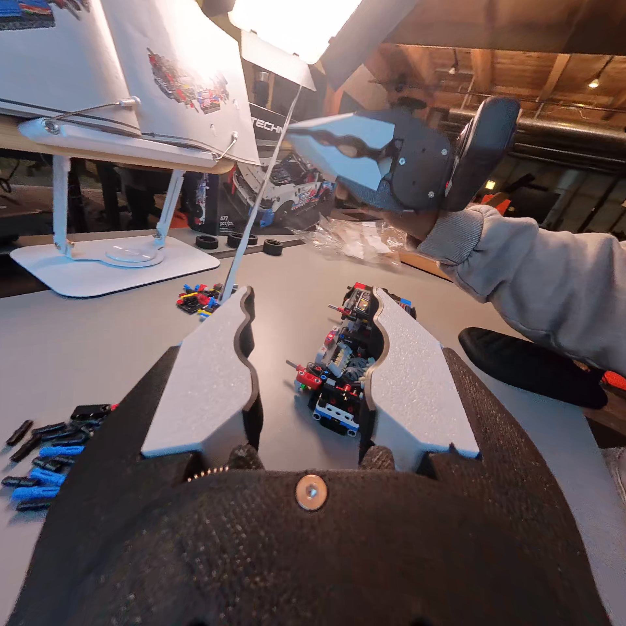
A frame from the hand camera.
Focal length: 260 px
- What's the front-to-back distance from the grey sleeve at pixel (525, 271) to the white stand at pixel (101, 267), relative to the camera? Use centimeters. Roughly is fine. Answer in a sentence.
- With the grey sleeve at pixel (525, 271) set to zero depth, the white stand at pixel (101, 267) sits at 5 centimetres.
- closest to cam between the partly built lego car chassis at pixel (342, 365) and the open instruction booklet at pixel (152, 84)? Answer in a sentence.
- Out of the partly built lego car chassis at pixel (342, 365) and the open instruction booklet at pixel (152, 84), closest to the camera is the partly built lego car chassis.
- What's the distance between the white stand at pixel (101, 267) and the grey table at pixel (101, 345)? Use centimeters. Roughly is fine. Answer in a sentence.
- Measured point to point, the white stand at pixel (101, 267) and the grey table at pixel (101, 345) are 17 centimetres apart.
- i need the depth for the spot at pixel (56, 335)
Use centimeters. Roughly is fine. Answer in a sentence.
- The distance from the camera to the spot at pixel (56, 335) is 24 centimetres.
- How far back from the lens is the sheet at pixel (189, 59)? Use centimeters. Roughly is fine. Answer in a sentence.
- The camera is separated from the sheet at pixel (189, 59) by 35 centimetres.
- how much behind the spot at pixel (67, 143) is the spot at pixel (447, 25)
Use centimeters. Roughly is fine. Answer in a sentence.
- The offset in depth of the spot at pixel (447, 25) relative to the spot at pixel (67, 143) is 295 centimetres.
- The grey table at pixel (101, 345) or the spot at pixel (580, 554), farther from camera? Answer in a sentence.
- For the grey table at pixel (101, 345) versus the spot at pixel (580, 554), the deeper object is the grey table at pixel (101, 345).
